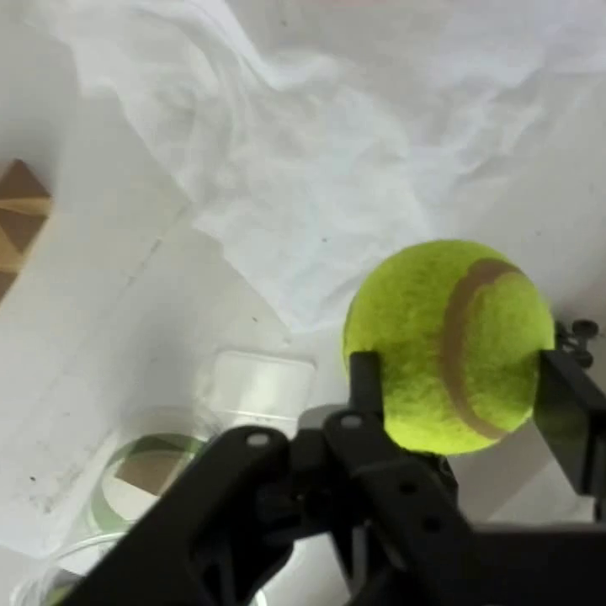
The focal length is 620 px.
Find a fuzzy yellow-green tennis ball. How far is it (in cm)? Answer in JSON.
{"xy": [449, 308], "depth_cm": 15.9}
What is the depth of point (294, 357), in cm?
32.1
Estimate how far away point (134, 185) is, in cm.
27.2
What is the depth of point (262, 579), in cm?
11.4
